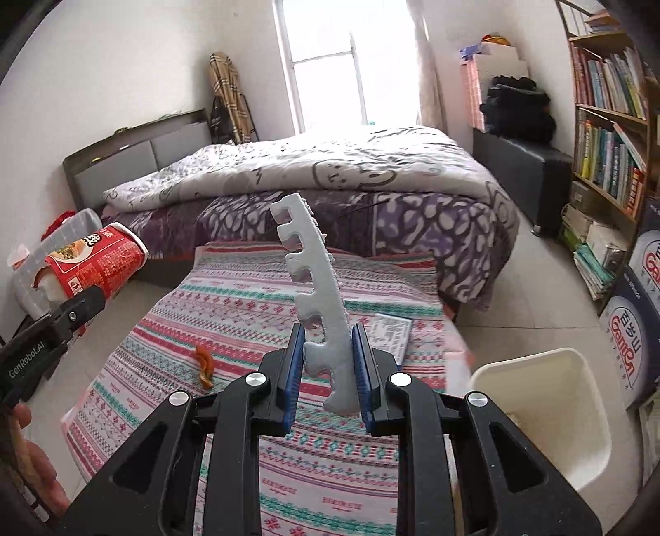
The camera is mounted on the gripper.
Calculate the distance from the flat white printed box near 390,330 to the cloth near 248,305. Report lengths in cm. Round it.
25 centimetres
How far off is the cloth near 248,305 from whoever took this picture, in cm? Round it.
44 centimetres
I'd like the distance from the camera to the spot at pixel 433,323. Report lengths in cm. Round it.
35 centimetres
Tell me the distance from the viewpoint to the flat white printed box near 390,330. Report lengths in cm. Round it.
34 centimetres
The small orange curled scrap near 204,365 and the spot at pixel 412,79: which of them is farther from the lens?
the spot at pixel 412,79
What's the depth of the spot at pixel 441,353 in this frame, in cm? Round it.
31 centimetres
